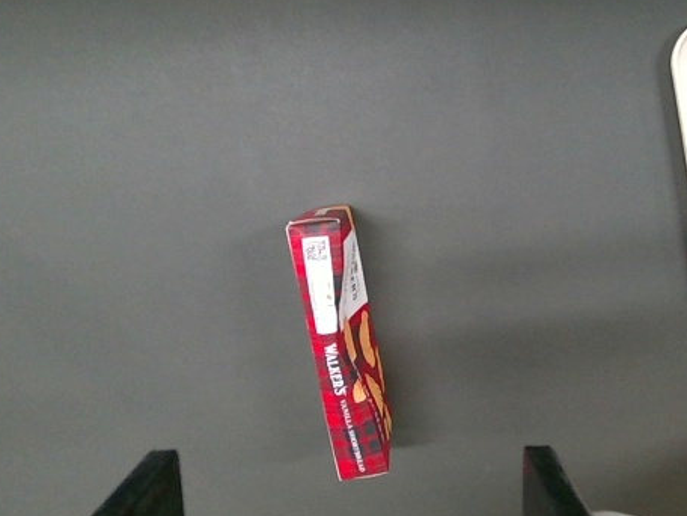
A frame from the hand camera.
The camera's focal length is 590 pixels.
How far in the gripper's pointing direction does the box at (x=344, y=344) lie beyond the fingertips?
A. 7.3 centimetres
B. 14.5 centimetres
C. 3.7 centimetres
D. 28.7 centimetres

D. 28.7 centimetres

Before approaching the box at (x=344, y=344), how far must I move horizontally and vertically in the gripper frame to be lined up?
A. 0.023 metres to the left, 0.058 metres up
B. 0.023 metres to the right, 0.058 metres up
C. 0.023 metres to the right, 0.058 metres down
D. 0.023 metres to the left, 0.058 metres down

D. 0.023 metres to the left, 0.058 metres down

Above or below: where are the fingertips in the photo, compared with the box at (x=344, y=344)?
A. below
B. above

A. below

